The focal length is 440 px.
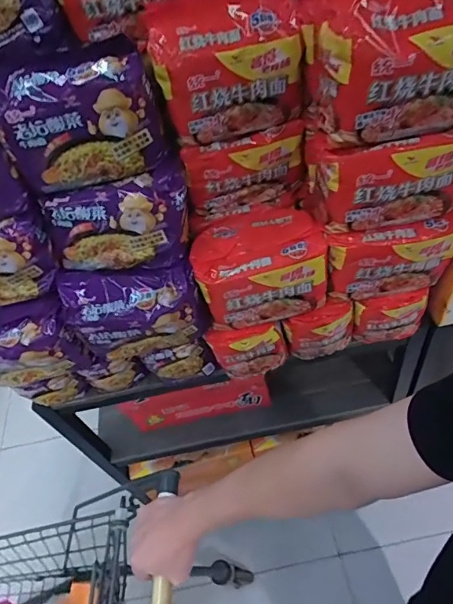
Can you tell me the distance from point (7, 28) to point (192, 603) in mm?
1500

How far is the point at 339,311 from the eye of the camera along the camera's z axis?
735mm

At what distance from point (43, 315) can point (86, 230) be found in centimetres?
14.4

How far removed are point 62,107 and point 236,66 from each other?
232 millimetres

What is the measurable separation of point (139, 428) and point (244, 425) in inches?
10.47

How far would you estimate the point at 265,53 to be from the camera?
1.920ft

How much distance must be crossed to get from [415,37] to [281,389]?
82.4 centimetres

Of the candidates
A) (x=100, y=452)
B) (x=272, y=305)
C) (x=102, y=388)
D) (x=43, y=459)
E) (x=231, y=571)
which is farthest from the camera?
(x=43, y=459)

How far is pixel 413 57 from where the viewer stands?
1.566ft

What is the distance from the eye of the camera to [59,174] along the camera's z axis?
2.005 feet

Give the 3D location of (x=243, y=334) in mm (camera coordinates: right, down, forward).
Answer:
(28, 56, 751)

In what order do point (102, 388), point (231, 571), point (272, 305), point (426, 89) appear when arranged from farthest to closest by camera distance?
point (231, 571), point (102, 388), point (272, 305), point (426, 89)

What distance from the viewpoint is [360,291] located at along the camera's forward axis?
72.2 centimetres

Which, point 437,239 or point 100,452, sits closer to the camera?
point 437,239

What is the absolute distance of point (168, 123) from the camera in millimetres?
634

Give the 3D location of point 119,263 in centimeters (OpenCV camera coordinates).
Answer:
(-16.5, -5.9, 67.5)

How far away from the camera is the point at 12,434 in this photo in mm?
1748

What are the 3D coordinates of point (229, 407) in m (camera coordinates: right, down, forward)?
(0.006, 0.262, 1.095)

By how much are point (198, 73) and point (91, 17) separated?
189mm

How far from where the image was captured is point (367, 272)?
0.677 meters

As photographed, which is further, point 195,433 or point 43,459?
point 43,459

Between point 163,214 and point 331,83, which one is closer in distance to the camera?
point 331,83

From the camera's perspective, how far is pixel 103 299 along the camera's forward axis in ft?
2.122
